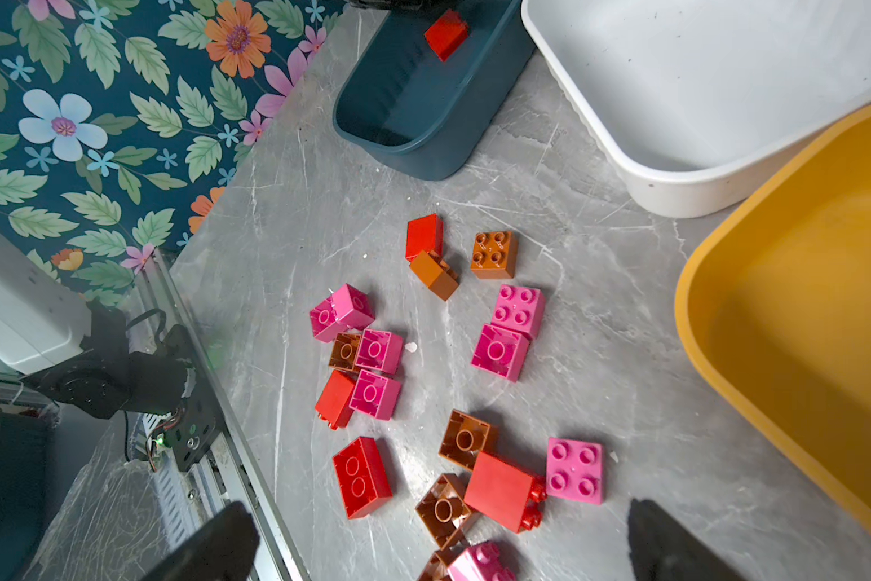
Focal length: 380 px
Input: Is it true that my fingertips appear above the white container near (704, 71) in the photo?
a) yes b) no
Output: b)
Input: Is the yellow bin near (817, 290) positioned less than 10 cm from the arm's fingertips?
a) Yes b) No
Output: b)
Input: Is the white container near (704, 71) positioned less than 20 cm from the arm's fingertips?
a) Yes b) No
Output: b)
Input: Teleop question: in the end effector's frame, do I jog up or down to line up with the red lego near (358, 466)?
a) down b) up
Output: a)
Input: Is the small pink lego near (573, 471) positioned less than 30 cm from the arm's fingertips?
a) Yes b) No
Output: a)
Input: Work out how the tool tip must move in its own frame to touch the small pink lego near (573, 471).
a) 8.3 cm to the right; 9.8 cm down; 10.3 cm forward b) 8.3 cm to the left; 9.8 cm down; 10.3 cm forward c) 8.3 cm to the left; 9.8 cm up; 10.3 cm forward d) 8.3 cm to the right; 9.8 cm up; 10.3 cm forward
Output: a)
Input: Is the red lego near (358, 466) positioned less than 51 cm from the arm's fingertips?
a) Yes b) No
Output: a)
